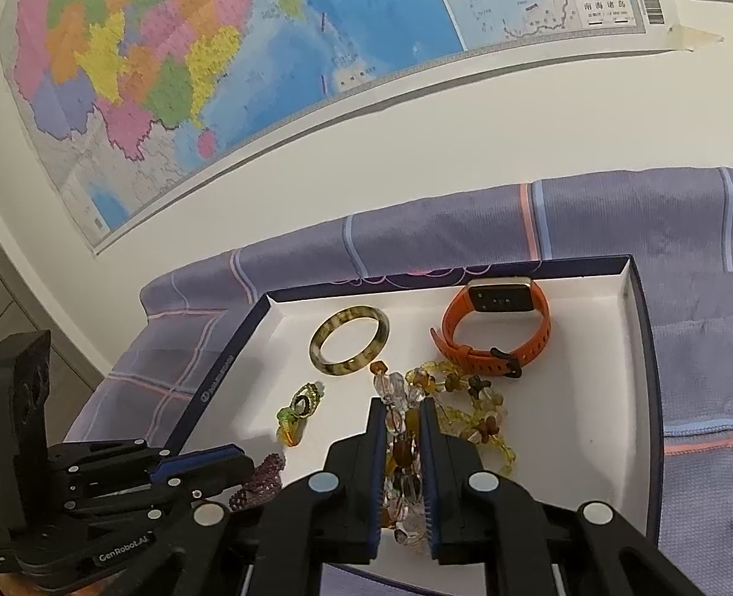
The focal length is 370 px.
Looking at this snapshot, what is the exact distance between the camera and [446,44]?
220 mm

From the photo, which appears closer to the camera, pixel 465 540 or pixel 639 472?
pixel 465 540

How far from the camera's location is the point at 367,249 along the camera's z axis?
0.344m

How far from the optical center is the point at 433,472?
7.7cm

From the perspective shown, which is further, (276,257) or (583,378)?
(276,257)

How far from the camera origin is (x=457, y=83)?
0.783ft

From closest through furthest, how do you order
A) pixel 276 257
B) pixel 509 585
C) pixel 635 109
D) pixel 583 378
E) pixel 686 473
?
pixel 509 585 → pixel 686 473 → pixel 583 378 → pixel 635 109 → pixel 276 257

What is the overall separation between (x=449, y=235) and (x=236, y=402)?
22.3 cm

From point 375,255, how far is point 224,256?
222 mm

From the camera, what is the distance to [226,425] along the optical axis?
27.1cm

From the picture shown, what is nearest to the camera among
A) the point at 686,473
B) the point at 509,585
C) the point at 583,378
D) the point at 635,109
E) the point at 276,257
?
the point at 509,585

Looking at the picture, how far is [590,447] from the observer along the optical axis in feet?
0.465

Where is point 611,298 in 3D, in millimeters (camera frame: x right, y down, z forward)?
(150, -1, 195)

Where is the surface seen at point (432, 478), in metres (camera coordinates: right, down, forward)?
(0.014, 0.040, 0.075)

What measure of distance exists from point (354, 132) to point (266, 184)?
0.121 m

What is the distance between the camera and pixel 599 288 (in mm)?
197

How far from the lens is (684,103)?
0.167 meters

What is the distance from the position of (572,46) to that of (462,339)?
22.0 cm

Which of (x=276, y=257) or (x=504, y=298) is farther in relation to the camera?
(x=276, y=257)

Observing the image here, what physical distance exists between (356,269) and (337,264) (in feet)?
0.068

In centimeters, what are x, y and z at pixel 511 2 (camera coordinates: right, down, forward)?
(9.1, -20.3, 17.9)

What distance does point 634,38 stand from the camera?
15.7 centimetres

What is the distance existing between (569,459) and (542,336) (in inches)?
2.75
